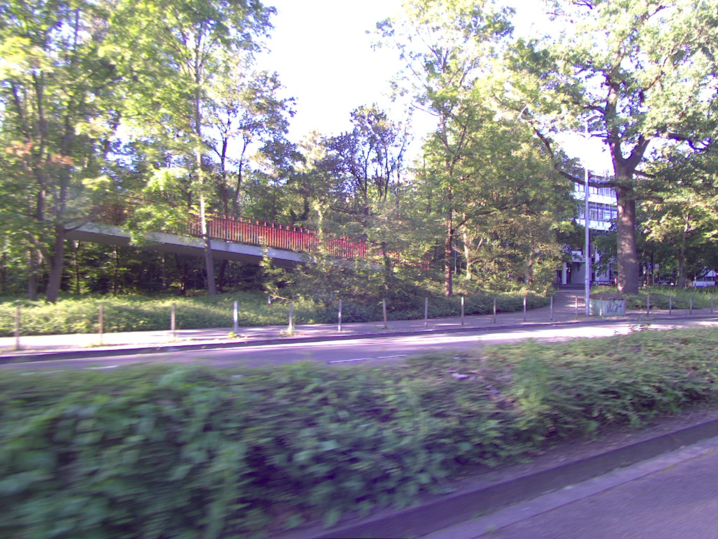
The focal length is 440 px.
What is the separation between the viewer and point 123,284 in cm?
2605

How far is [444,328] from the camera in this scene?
1420 cm

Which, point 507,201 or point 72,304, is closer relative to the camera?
point 72,304

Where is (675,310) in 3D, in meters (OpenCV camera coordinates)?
(14.93, 1.87, 20.71)

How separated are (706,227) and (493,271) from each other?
2787 centimetres

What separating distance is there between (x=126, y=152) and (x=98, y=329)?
4580 millimetres

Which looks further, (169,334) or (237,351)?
(169,334)

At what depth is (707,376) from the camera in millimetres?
5092

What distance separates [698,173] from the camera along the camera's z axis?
83.2ft

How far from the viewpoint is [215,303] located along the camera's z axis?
57.1ft

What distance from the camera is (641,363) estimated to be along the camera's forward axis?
4.70 meters

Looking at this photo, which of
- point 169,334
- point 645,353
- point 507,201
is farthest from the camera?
point 507,201

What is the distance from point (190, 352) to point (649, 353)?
8.46m

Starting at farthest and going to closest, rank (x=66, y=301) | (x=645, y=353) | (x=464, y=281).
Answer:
(x=464, y=281) → (x=66, y=301) → (x=645, y=353)

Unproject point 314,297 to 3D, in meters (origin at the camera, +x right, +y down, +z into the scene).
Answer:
(-1.60, 0.95, 15.82)

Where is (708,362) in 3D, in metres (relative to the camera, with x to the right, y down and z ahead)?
(4.18, 1.07, 5.25)

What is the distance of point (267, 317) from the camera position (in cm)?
1479

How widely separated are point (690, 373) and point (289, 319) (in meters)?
9.47

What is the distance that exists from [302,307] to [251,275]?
48.8ft

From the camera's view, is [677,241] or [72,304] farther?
[677,241]

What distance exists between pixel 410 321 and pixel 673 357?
10184 mm

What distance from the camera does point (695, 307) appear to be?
22.6 metres

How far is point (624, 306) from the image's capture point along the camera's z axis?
22703mm
